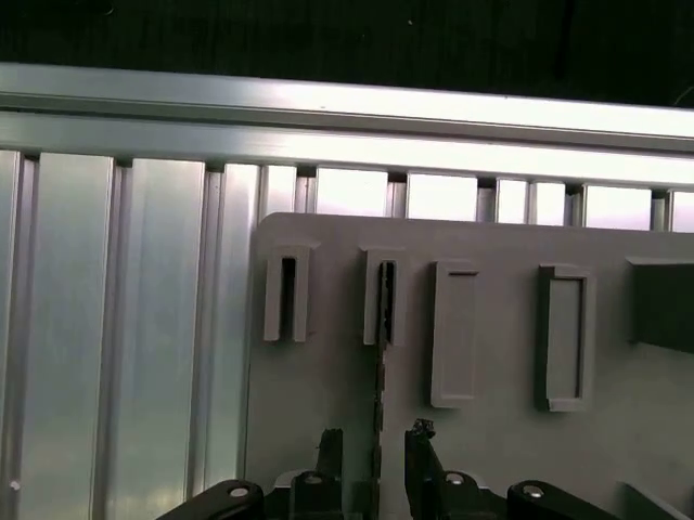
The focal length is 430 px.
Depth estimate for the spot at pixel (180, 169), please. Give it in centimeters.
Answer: Approx. 18.2 centimeters.
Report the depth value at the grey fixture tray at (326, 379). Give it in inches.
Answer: Approx. 7.0 inches.
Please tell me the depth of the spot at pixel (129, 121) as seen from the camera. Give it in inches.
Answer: Approx. 7.2 inches.
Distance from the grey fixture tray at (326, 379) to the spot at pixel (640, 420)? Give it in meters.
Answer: Approx. 0.136 meters.
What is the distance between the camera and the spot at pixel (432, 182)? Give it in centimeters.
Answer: Approx. 18.6 centimeters.
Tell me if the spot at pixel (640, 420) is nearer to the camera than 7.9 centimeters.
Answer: Nope.
